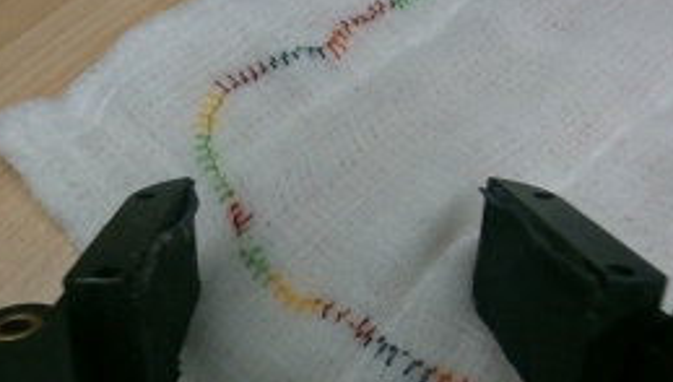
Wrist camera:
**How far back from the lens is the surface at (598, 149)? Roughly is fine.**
12cm

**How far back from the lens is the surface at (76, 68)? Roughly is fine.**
13cm

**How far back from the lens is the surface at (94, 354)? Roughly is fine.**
7cm

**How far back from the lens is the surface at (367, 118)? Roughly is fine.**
12cm

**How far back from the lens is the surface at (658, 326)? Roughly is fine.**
7cm

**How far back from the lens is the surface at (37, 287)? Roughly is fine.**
10cm

